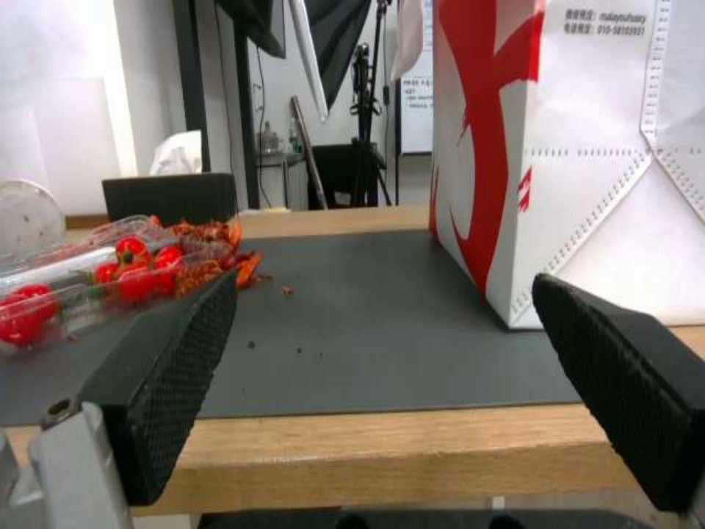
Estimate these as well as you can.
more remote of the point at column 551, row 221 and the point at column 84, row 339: The point at column 84, row 339
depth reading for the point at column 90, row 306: 304 mm
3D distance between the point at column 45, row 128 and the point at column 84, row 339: 665 mm
